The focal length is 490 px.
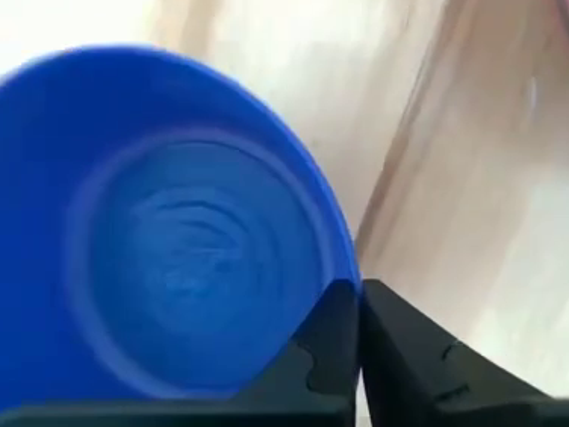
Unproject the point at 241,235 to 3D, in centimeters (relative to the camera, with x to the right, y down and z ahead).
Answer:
(-1.3, 0.7, 15.3)

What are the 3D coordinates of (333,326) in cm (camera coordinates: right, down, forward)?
(0.8, 1.8, 7.9)

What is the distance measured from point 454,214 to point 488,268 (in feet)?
0.070

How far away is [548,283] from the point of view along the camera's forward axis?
15.4 centimetres

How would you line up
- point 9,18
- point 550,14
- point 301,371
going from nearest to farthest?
point 301,371 < point 550,14 < point 9,18

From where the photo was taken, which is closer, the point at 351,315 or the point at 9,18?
the point at 351,315

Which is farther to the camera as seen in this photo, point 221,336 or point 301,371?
point 221,336

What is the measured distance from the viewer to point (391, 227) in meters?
0.159

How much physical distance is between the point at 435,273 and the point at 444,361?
9.7 centimetres

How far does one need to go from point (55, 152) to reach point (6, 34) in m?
0.058

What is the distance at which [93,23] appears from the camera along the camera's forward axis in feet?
0.537

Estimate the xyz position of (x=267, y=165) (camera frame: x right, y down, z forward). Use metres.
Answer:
(-0.005, -0.014, 0.148)

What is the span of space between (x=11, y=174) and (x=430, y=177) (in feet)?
0.399

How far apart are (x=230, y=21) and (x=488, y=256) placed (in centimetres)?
11.2

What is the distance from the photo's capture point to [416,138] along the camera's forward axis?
15.4 centimetres

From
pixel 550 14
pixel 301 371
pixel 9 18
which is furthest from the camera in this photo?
pixel 9 18

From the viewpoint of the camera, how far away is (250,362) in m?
0.155

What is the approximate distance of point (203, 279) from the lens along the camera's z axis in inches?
6.16

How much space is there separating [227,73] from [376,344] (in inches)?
4.31

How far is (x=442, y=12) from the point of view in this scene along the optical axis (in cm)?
14.8

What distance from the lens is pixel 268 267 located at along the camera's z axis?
0.153 m

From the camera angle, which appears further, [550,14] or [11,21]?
[11,21]

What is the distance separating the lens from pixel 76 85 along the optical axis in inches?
5.01
